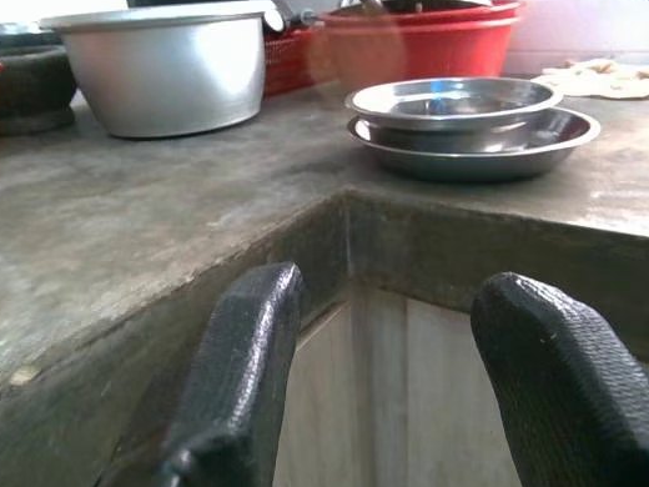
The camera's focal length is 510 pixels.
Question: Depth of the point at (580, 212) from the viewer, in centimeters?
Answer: 28.7

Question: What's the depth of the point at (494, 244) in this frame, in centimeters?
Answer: 30.3

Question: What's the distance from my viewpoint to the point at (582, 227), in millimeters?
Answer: 270

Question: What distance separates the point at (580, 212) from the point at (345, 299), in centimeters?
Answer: 17.9

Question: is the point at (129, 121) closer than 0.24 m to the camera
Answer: No

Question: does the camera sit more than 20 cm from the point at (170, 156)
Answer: Yes

